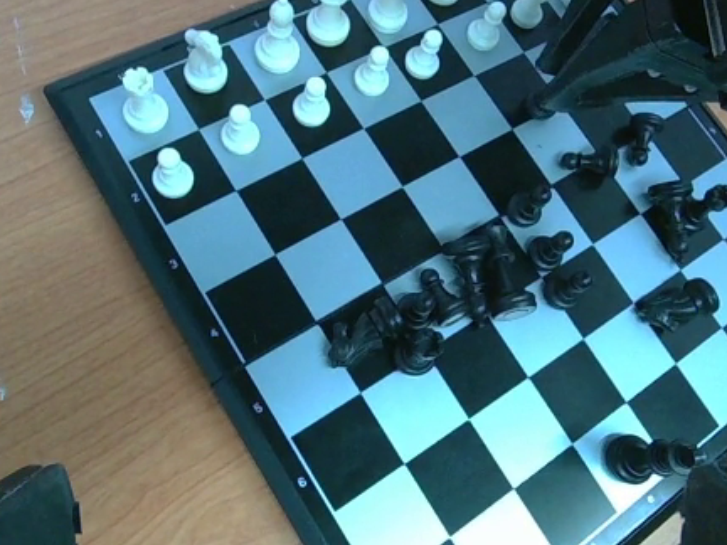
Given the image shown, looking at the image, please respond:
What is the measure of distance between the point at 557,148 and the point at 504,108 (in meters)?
0.031

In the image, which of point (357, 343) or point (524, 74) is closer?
point (357, 343)

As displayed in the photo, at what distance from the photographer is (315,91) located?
26.6 cm

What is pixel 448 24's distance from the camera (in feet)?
1.030

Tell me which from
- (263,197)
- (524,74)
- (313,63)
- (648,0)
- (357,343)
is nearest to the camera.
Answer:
(648,0)

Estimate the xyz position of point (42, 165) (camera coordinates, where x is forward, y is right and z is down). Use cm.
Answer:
(27.4, -13.3, -4.5)

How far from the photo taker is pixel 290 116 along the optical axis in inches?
11.18

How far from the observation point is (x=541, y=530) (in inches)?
9.91

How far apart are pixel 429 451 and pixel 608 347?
92mm

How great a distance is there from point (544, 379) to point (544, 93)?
0.121 m

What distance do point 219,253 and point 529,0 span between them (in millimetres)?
192

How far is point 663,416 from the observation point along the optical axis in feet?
0.903

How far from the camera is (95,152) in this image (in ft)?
0.868

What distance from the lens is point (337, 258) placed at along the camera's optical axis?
0.883 ft

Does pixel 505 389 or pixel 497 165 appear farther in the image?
pixel 497 165

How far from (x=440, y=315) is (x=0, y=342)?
16.9 cm

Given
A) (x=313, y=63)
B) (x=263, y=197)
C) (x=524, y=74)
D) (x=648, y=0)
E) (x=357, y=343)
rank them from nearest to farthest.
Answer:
(x=648, y=0)
(x=357, y=343)
(x=263, y=197)
(x=313, y=63)
(x=524, y=74)

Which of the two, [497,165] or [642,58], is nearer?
[642,58]

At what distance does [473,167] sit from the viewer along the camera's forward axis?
0.963 feet

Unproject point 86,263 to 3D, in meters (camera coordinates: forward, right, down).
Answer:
(0.266, -0.111, -0.004)

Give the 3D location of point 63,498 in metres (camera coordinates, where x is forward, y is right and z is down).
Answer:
(0.094, -0.043, 0.032)

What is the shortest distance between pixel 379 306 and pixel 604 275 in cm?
10.9

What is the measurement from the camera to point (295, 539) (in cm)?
25.0
